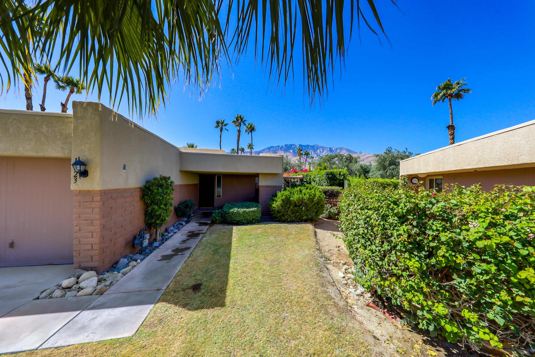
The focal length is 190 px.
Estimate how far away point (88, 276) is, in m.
3.717
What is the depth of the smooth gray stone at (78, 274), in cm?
378.3
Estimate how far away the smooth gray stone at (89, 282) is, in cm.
355.1
